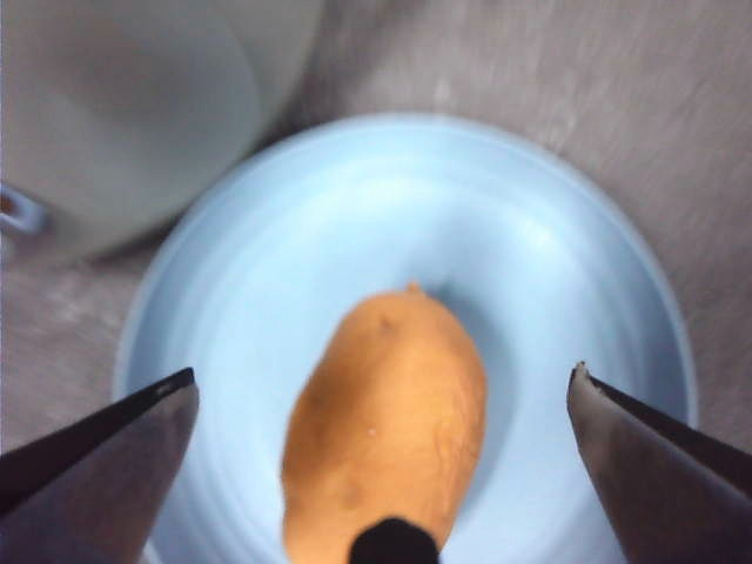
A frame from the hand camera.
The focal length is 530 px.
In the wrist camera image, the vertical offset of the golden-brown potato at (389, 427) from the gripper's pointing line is 2 cm down.
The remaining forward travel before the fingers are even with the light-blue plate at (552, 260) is 8 cm.
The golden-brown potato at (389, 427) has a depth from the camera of 15 cm.
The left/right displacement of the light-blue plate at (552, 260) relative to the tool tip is 7 cm to the right.
